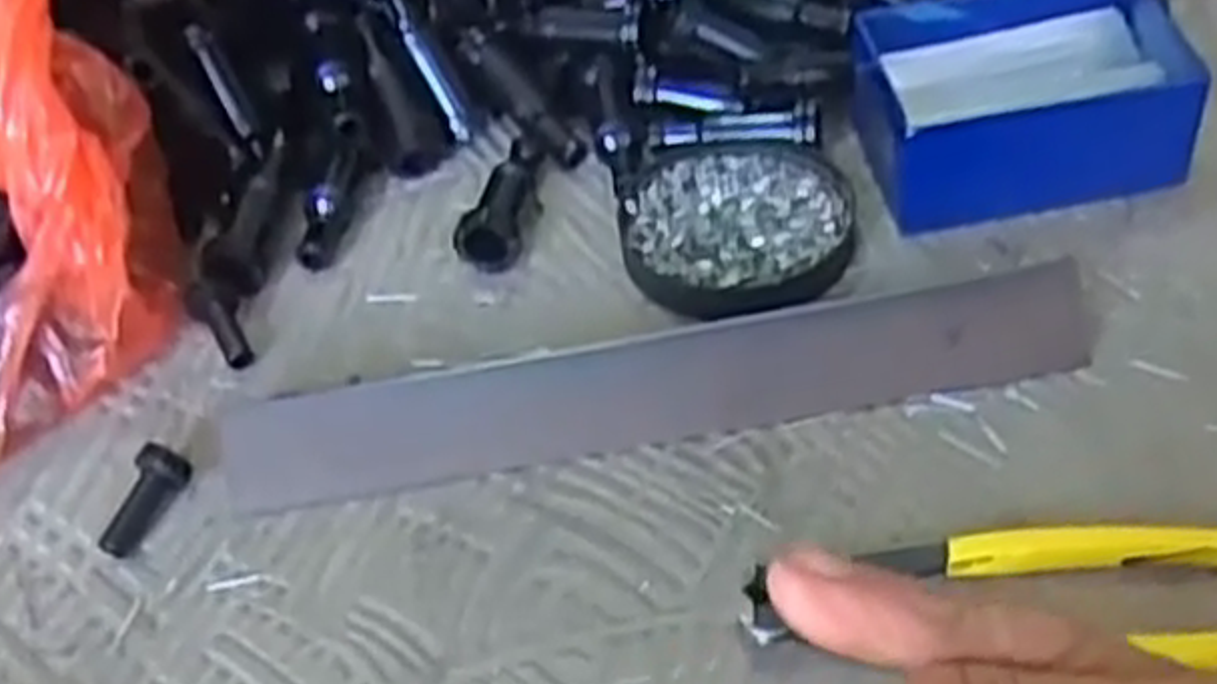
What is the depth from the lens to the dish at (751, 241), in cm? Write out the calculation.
Edge pixels: (618, 230), (856, 230)
Actual size across the line of sight ~ 8.7 cm
Apparent size = 856 - 618 = 238 px
Focal length ~ 1390 px
Distance = focal length * actual size / apparent size = 1390 * 8.7 / 238 = 50.8 cm
